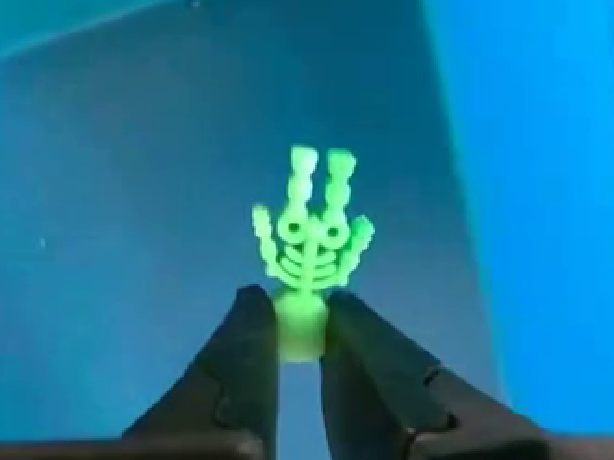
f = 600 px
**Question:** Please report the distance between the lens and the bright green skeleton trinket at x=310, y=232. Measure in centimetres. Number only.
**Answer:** 10.1

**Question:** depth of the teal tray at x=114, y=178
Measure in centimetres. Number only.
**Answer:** 14.1

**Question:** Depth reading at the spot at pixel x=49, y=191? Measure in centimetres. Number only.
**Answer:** 14.3

